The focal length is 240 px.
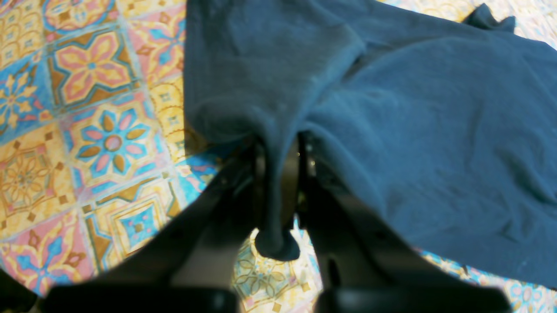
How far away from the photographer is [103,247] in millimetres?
218

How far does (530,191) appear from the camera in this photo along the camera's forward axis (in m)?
0.241

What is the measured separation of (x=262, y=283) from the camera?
229mm

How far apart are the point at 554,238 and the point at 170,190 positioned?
391mm

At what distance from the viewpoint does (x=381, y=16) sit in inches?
10.62

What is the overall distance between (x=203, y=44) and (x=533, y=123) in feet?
1.201

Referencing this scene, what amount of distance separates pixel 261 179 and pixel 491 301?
2.98 inches

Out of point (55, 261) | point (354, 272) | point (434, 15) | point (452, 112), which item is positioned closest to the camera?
point (354, 272)

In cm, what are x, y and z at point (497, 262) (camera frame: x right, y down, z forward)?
(21.2, 10.3, 23.0)

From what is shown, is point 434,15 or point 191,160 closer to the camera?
point 191,160

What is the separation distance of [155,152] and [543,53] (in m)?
0.466

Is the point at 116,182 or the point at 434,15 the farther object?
the point at 434,15

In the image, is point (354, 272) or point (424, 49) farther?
point (424, 49)

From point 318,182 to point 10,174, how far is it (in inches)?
12.11

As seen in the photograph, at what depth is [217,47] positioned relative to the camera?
0.778ft

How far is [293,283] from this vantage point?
0.762ft

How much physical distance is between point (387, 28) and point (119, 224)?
0.348m

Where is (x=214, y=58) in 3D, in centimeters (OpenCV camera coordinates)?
(-6.9, -10.1, 23.6)

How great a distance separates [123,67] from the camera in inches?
10.12

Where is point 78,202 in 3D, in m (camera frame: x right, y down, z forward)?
(-0.195, 0.042, 0.224)

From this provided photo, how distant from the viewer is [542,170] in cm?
24.7

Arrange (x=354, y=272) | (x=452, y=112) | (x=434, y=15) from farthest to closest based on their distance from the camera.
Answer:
(x=434, y=15) → (x=452, y=112) → (x=354, y=272)

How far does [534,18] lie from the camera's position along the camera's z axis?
0.346 metres
